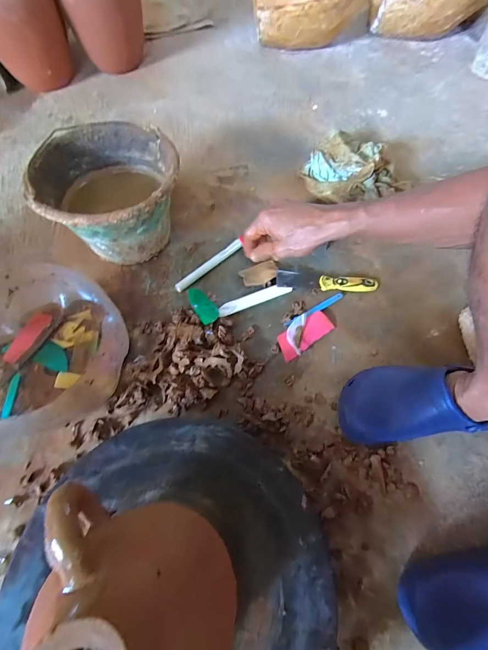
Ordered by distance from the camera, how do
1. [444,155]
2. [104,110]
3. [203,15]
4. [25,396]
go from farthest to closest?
[203,15] > [104,110] > [444,155] > [25,396]

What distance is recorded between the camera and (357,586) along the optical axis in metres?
0.387

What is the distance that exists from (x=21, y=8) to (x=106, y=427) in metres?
1.118

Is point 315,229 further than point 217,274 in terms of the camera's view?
No

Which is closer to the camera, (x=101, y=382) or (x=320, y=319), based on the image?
(x=101, y=382)

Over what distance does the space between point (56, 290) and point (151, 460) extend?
1.142ft

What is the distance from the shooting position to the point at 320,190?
683 mm

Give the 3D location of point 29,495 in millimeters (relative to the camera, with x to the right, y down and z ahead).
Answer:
(-305, 243, 438)

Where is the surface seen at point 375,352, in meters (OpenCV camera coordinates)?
(0.228, 0.048, 0.535)

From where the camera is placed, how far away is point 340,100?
880mm

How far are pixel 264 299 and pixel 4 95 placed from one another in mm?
1107

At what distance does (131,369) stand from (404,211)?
17.94 inches

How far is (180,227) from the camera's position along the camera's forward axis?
66.9cm

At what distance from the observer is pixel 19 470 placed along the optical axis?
17.81 inches

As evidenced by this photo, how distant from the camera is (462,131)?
0.797 m

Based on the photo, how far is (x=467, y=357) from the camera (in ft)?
1.675

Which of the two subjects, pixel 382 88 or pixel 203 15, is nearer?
pixel 382 88

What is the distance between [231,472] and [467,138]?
3.197 feet

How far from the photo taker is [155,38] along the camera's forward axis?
1.091 m

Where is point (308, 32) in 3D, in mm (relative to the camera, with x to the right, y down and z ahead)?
(195, -882, 928)

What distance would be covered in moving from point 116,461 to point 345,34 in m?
1.326

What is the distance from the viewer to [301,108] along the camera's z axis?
2.873 feet

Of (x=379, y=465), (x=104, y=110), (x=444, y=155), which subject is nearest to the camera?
(x=379, y=465)
